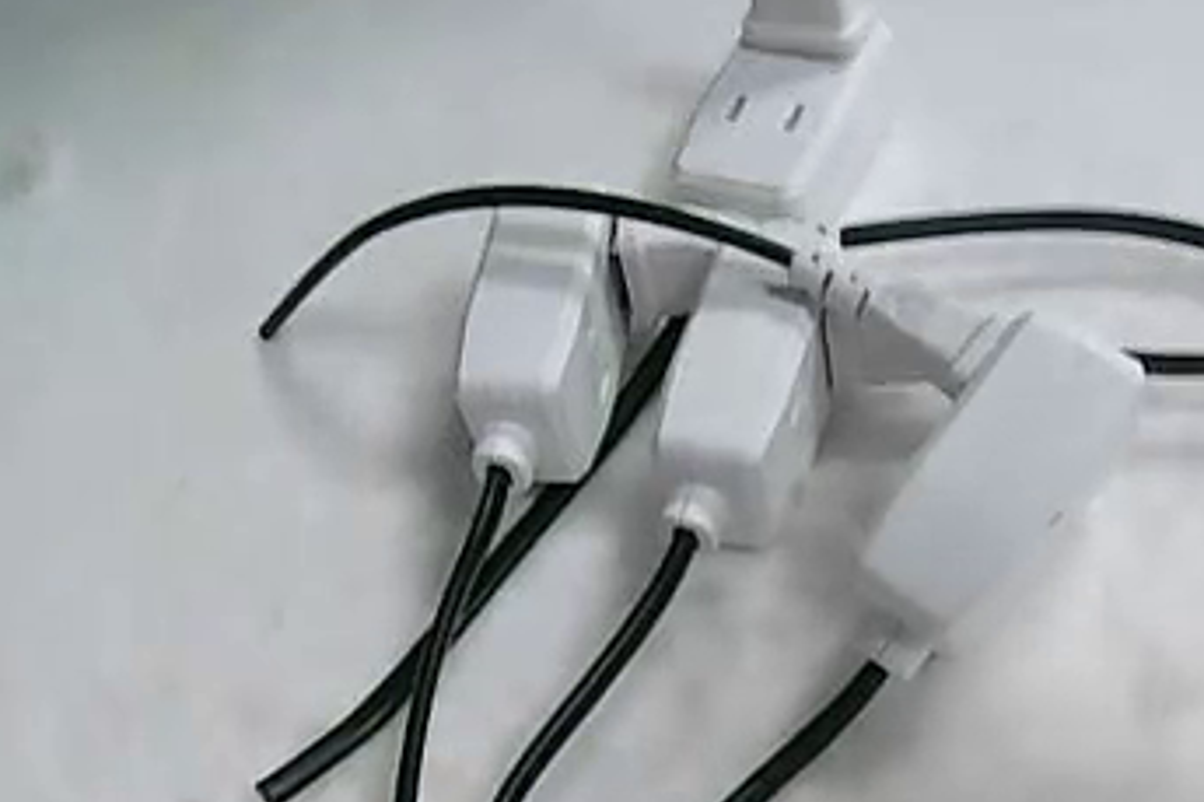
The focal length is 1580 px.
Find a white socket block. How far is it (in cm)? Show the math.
Location: (540, 341)
Edges: (532, 482), (550, 216)
Span in the image = √((550 − 532)² + (482 − 216)²) = 267 px
Actual span ≈ 4.6 cm
Distance = focal length × actual span ÷ span in the image = 1580 × 4.6 ÷ 267 = 27.2 cm
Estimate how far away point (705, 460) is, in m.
0.243
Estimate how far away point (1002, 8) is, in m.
0.323
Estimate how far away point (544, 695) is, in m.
0.257
